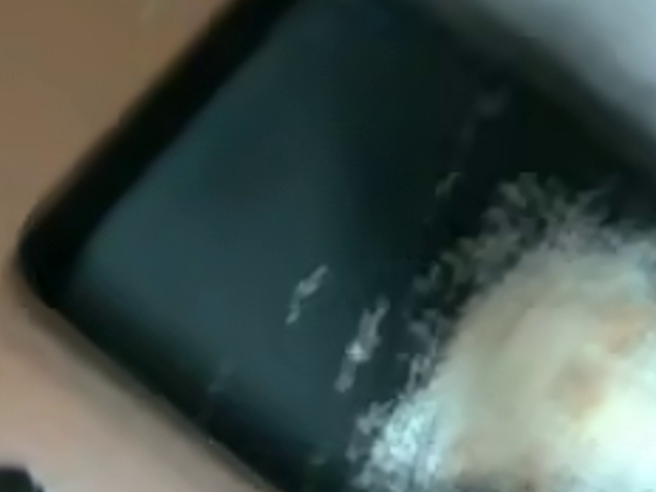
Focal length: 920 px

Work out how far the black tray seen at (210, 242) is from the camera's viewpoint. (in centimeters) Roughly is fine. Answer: 36cm.
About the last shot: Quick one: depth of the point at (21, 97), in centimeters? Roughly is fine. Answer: 36cm.
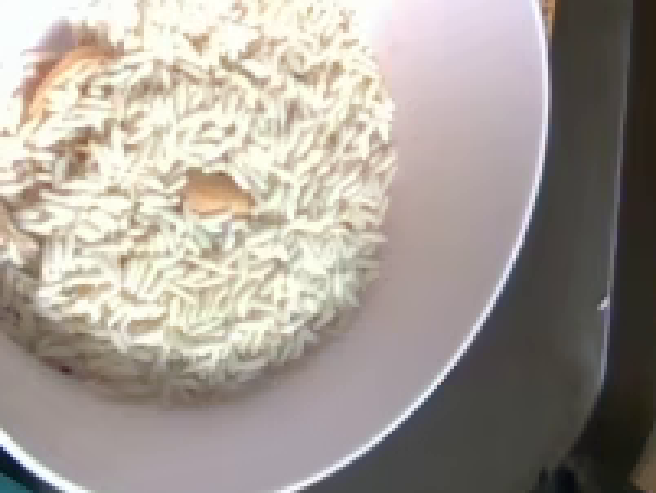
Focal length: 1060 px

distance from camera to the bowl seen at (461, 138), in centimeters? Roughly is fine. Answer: 21cm.
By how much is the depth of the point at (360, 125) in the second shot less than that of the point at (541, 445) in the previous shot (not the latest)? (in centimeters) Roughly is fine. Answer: 14cm.
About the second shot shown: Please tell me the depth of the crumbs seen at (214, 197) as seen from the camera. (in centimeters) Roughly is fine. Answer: 20cm.
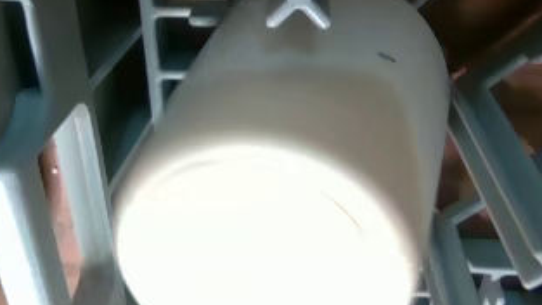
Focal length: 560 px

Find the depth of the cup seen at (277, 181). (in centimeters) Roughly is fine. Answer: 10cm.
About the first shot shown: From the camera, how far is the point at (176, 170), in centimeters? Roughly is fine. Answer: 36cm.
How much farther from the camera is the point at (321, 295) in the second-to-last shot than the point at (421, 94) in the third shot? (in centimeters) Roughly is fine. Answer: 9cm.
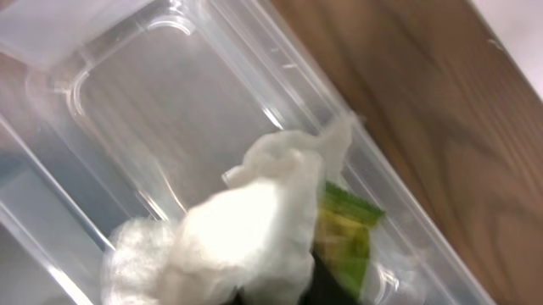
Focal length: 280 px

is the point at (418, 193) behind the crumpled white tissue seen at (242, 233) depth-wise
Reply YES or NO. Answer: YES.
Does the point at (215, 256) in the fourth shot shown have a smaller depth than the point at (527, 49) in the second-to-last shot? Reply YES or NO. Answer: YES.
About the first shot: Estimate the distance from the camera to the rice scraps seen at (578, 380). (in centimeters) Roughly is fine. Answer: 36cm.
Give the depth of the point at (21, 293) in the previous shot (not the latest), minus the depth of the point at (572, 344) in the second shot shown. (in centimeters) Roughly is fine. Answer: -20cm.
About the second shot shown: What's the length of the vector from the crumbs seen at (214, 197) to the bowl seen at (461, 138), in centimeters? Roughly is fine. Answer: 5cm.
